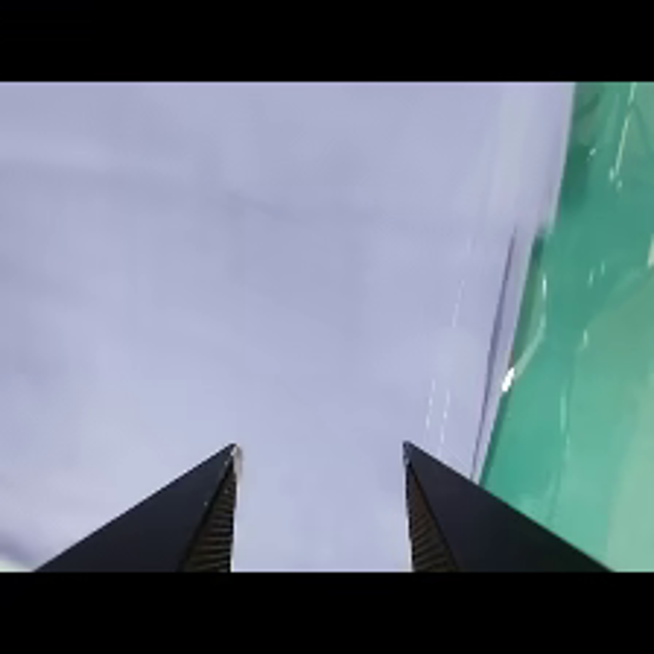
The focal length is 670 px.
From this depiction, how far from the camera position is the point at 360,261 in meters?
0.251

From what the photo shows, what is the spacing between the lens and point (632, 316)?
22.9 cm

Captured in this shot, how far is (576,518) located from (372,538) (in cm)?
8.7

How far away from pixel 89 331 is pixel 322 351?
11.1 cm

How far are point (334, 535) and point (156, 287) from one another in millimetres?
140

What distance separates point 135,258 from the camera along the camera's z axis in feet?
0.924

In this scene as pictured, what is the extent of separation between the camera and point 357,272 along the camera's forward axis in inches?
9.97

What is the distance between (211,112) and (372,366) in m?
0.114

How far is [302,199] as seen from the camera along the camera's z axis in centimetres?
24.8

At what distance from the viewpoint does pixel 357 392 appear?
0.905 feet

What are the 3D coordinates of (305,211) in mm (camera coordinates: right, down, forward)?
(8, -57, 250)

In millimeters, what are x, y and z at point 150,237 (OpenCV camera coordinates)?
(-55, -52, 275)

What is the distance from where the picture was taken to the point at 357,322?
262mm

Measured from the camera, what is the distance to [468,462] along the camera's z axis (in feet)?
0.897

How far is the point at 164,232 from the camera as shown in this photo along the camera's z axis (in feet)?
0.892

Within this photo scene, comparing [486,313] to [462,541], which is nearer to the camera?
[462,541]

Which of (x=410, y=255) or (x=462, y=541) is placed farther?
(x=410, y=255)

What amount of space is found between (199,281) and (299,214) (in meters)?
0.053

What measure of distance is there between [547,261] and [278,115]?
10.7 cm

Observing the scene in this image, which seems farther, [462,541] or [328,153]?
[328,153]

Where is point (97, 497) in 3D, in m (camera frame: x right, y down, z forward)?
(-0.098, 0.071, 0.352)
